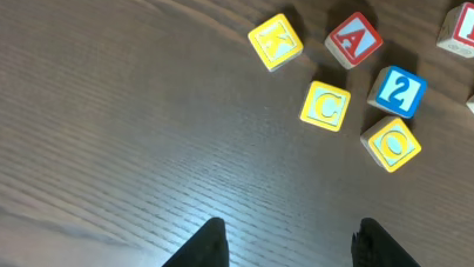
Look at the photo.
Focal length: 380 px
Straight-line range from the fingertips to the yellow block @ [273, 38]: 0.195 m.
